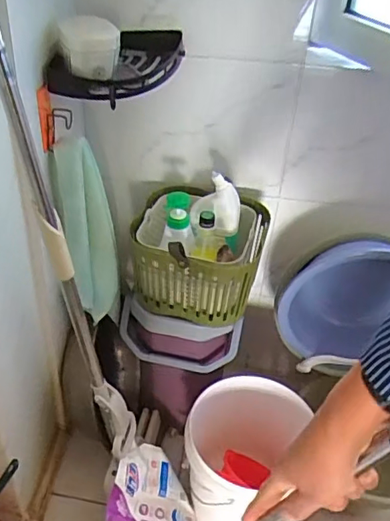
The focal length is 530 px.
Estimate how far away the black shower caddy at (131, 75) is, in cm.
98.4
